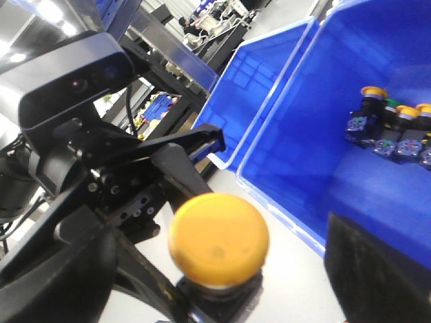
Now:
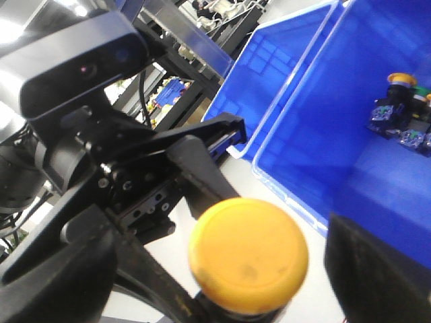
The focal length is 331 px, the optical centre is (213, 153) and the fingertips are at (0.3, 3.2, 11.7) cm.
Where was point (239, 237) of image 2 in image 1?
[209, 224]
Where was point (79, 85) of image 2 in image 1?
[71, 99]
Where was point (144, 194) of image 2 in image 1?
[130, 198]
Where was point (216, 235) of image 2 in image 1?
[191, 222]
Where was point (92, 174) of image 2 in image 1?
[82, 179]
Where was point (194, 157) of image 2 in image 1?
[175, 162]
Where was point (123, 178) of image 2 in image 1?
[111, 182]
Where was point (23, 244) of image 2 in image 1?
[18, 244]
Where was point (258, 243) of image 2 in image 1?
[225, 228]
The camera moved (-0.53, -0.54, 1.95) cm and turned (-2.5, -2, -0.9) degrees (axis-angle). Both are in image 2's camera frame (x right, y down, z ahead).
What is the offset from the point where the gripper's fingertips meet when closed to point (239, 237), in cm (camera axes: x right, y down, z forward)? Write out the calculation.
Match in image 1: (209, 224)
Lens distortion: small
Without the rotation = (209, 224) rotated by (2.5, 2, 0.9) degrees = (220, 209)
Parallax in y = 209 - 237 = -28 px
Pixels from centre = 209 - 153 = 56 px
Depth = (focal length · move down - pixels from centre · move ahead) / parallax = (331 · (-0.54) - 56 · 1.95) / (-28) = (-178.74 - 109.2) / (-28) = -287.94 / (-28) = 10.3 cm
Right of the camera = (x - centre x) · depth / focal length = (239 - 213) · 10.3 / 331 = 0.8 cm
Down from the camera = (y - centre y) · depth / focal length = (237 - 153) · 10.3 / 331 = 2.6 cm
From the fingertips = (right, down, depth) - fingertips = (0.8, 2.6, 10.3) - (0.3, 3.2, 11.7) = (0.5, -0.6, -1.4) cm
Between the fingers? maybe
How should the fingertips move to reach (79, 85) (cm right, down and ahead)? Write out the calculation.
Match in image 1: (71, 99)
Lens distortion: small
Without the rotation = (71, 99) rotated by (2.5, 2, 0.9) degrees = (84, 83)
Parallax in x = 84 - 79 = 5 px, too small to triangulate
Depth ≈ 17.2 cm
Right of the camera = (x - centre x) · depth / focal length = (79 - 213) · 17.2 / 331 = -7.0 cm
Down from the camera = (y - centre y) · depth / focal length = (85 - 153) · 17.2 / 331 = -3.5 cm
From the fingertips = (right, down, depth) - fingertips = (-7.0, -3.5, 17.2) - (0.3, 3.2, 11.7) = (-7.3, -6.7, 5.5) cm
Between the fingers? no
